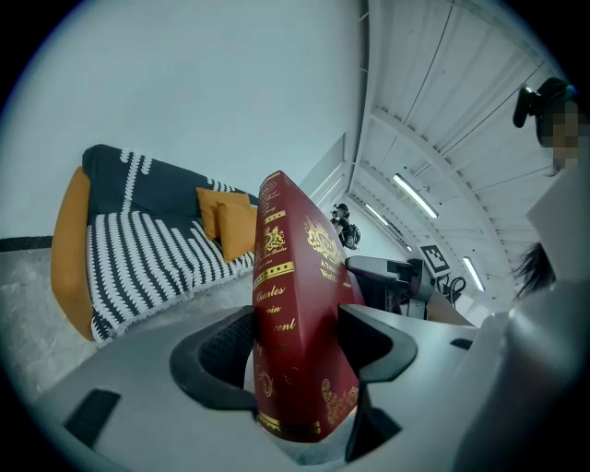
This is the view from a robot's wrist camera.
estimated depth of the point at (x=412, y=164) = 177cm
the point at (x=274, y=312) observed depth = 8cm
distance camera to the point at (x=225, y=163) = 88cm
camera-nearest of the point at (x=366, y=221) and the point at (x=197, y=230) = the point at (x=197, y=230)
